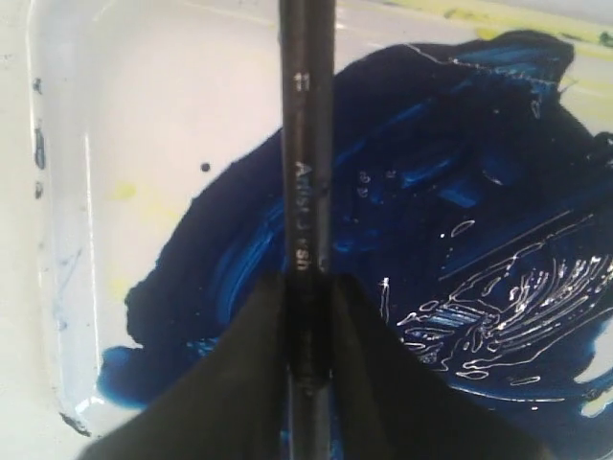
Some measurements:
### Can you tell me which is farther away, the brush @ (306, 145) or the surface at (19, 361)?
surface at (19, 361)

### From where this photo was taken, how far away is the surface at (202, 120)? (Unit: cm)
16.1

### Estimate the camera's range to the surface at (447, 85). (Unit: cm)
15.4

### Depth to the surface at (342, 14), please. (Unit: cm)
14.6

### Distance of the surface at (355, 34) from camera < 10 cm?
Nope.

